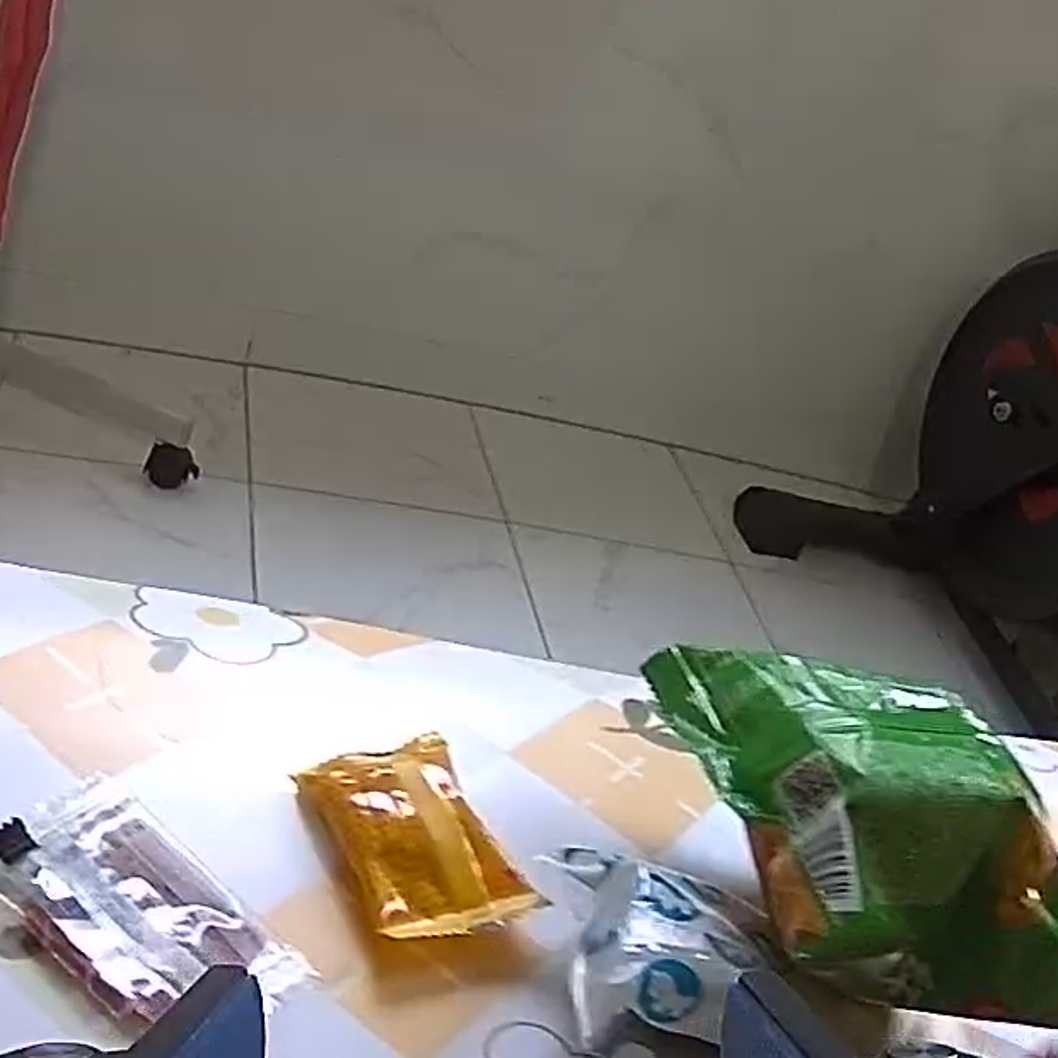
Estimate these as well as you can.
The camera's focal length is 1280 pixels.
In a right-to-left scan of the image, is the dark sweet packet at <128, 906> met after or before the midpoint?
After
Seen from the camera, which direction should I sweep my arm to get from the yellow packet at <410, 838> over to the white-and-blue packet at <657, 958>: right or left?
Right
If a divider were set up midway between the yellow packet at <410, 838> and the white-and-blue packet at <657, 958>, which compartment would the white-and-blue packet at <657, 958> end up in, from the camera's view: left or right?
Right
